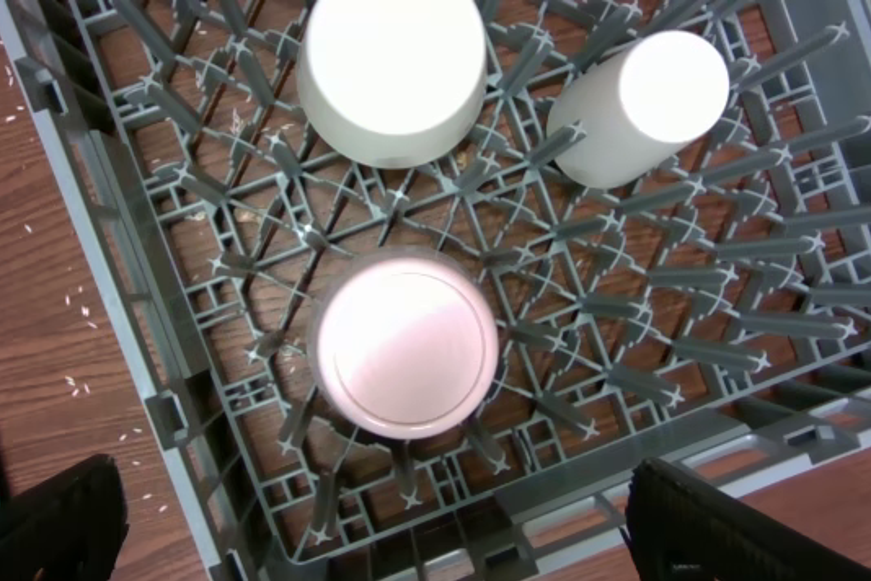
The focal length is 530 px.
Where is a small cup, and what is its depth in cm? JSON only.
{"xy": [402, 341], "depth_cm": 28.3}
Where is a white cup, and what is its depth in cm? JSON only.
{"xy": [645, 100], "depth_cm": 26.0}
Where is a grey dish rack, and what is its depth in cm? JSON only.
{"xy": [692, 294], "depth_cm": 37.2}
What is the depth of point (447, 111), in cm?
28.5
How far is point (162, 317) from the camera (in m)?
0.315
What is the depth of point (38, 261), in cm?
37.3
